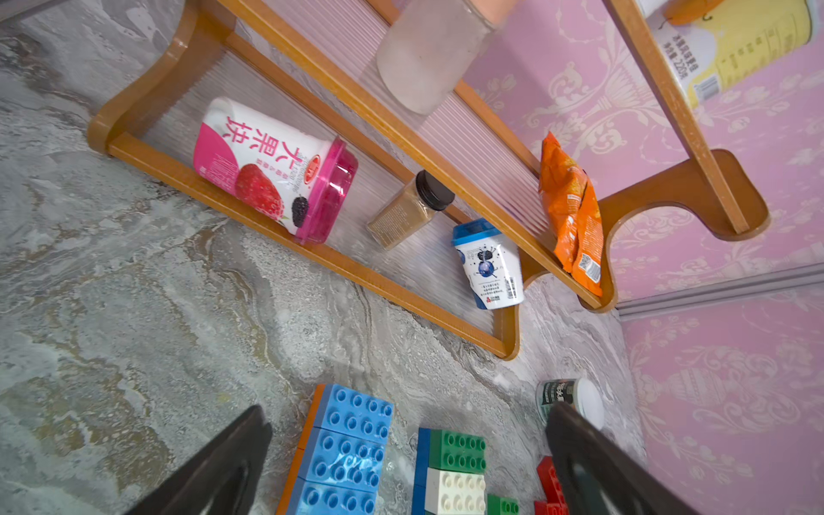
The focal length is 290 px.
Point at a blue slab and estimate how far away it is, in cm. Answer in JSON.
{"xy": [307, 496], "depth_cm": 20.3}
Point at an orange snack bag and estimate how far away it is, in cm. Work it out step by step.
Position in the image: (568, 192)
Edges: (552, 135), (591, 292)
Size in pixels = √((591 - 552)² + (292 - 135)²) = 162 px
True size ≈ 17.5 cm
Depth = focal length × true size / size in pixels = 290 × 17.5 / 162 = 31.3 cm
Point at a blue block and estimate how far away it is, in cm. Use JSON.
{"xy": [341, 460], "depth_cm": 22.8}
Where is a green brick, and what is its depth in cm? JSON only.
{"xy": [456, 449], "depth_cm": 29.8}
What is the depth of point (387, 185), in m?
0.403
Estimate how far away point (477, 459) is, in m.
0.307
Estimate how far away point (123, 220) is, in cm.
22.4
